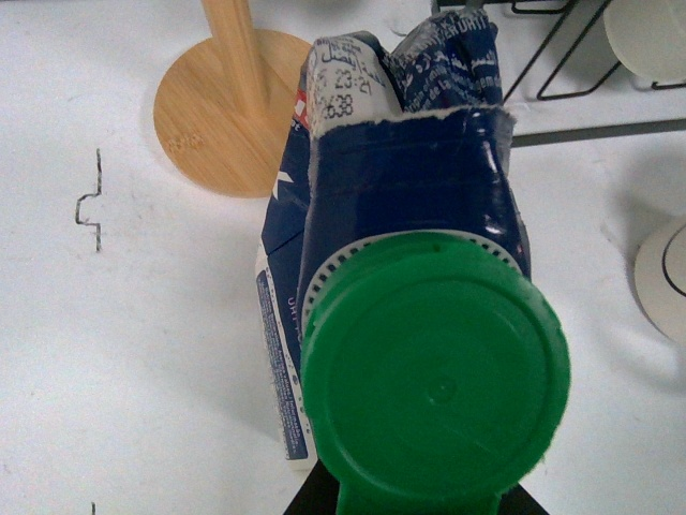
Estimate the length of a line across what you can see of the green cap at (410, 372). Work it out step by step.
Physical size ≈ 3.6 cm
Edges: (301, 372), (569, 374)
Size in the image = √((569 − 301)² + (374 − 372)²) = 268 px
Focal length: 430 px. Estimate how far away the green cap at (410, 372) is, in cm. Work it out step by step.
Depth = focal length × physical size / size in the image = 430 × 3.6 / 268 = 5.8 cm
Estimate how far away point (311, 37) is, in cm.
31.4
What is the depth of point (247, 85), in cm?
24.8
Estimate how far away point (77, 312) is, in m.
0.250
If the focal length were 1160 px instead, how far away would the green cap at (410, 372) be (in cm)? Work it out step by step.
Depth = focal length × physical size / size in the image = 1160 × 3.6 / 268 = 15.6 cm
